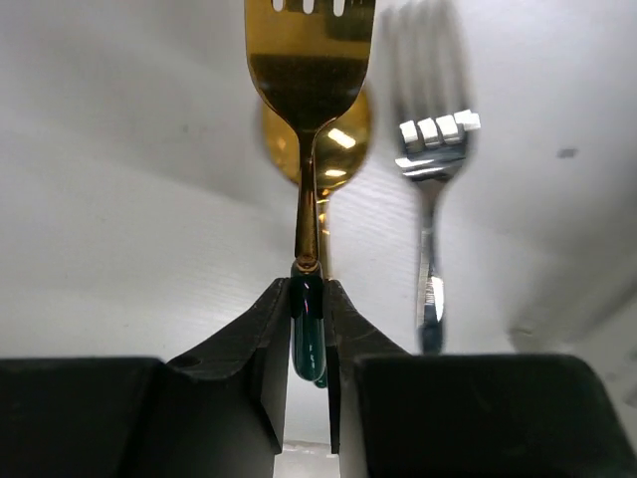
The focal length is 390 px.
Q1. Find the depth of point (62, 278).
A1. 7 inches

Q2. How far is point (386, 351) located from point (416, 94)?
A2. 4 inches

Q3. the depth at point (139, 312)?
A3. 8 inches

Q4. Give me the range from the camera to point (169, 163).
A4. 6 inches

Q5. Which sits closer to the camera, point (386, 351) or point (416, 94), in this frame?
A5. point (386, 351)

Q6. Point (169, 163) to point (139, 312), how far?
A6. 3 inches

